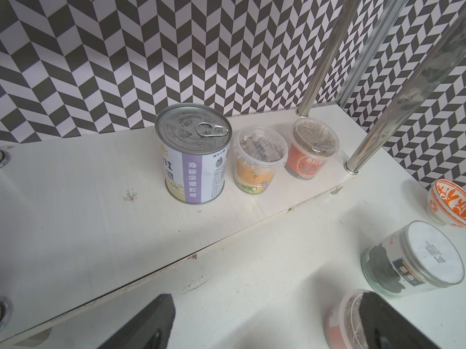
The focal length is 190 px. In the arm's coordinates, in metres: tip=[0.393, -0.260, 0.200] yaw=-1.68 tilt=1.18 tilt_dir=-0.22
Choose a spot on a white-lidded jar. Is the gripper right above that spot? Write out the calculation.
White-lidded jar: at (413, 263)
Spot straight below the gripper: (219, 335)
Gap right in the image ≈ 0.237 m
Gap up in the image ≈ 0.071 m
Image right, in the arm's axes = (cos(yaw), sin(yaw)) = (cos(-1.68), sin(-1.68)) = (-0.109, -0.994)
Image up, in the arm's axes = (-sin(yaw), cos(yaw)) = (0.994, -0.109)
Move = gap right × image right + gap up × image up = 0.237 × (-0.109, -0.994) + 0.071 × (0.994, -0.109) = (0.045, -0.243) m
Goal = tip + move = (0.393, -0.260) + (0.045, -0.243) = (0.438, -0.503) m
Distance to move = √(0.045² + (-0.243)²) = 0.247 m
Lined up (within 0.02 m)? 0.247 ≥ 0.02, so no
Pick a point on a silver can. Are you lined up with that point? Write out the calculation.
Silver can: at (193, 130)
Spot straight below the gripper: (219, 335)
Gap right in the image ≈ -0.060 m
Gap up in the image ≈ 0.148 m
Image right, in the arm's axes = (cos(yaw), sin(yaw)) = (cos(-1.68), sin(-1.68)) = (-0.109, -0.994)
Image up, in the arm's axes = (-sin(yaw), cos(yaw)) = (0.994, -0.109)
Move = gap right × image right + gap up × image up = -0.060 × (-0.109, -0.994) + 0.148 × (0.994, -0.109) = (0.154, 0.044) m
Goal = tip + move = (0.393, -0.260) + (0.154, 0.044) = (0.547, -0.216) m
Distance to move = √(0.154² + 0.044²) = 0.160 m
Lined up (within 0.02 m)? 0.160 ≥ 0.02, so no
